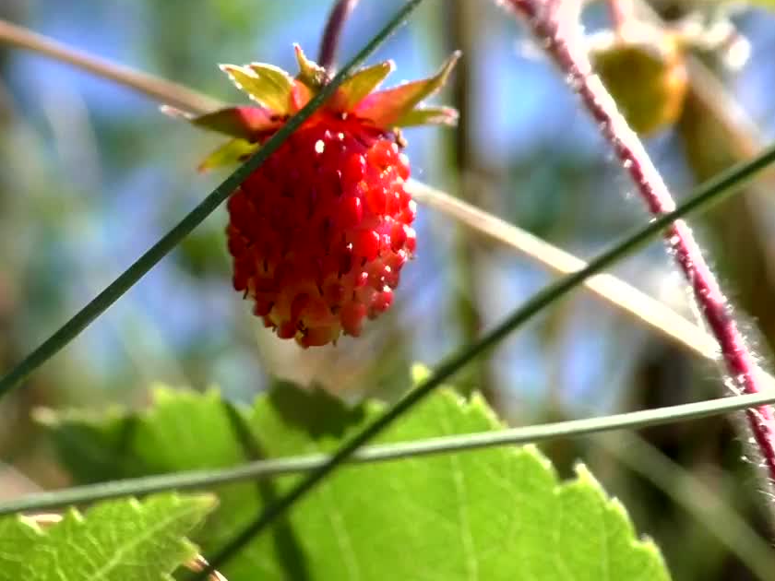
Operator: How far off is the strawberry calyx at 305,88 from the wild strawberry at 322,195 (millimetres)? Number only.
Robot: 6
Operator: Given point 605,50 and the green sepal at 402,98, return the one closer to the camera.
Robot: green sepal at 402,98
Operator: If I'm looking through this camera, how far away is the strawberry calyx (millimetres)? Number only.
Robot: 99
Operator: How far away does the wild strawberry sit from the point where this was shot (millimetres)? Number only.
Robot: 98
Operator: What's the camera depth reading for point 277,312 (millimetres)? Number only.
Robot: 97
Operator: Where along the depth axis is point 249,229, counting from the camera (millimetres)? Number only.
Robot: 99
